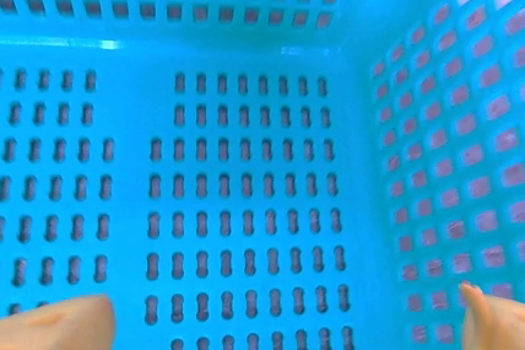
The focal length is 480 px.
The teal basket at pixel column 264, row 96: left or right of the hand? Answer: left
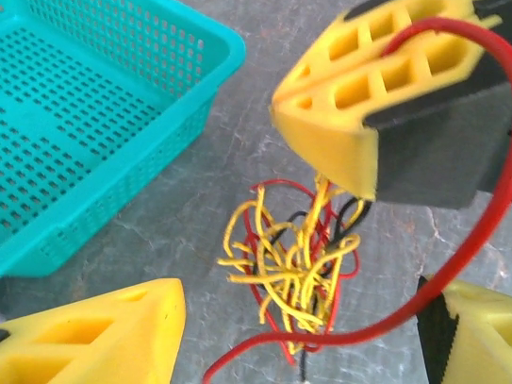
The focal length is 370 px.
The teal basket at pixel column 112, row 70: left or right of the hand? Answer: left
